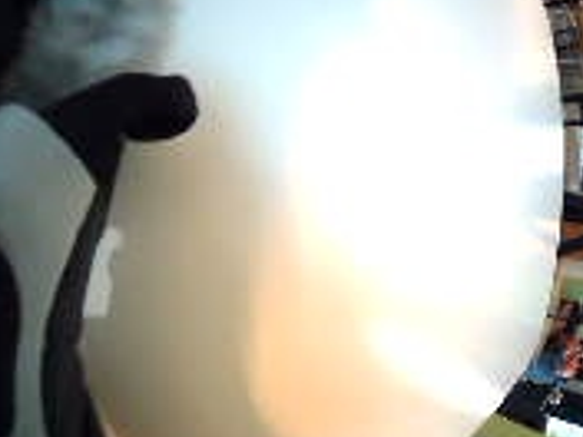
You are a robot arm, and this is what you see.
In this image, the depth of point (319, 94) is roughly 88 millimetres.
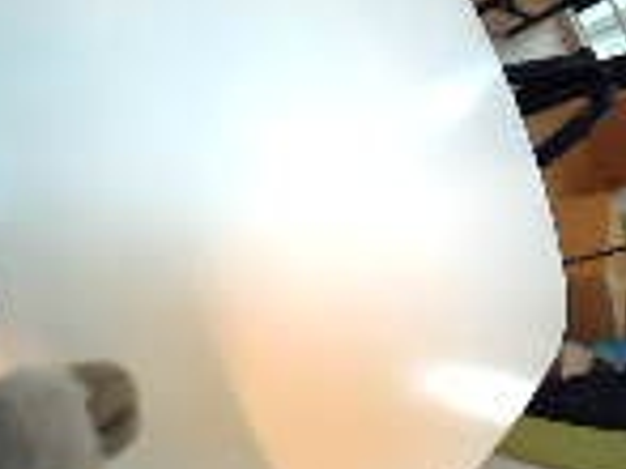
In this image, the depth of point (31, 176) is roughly 105 millimetres.
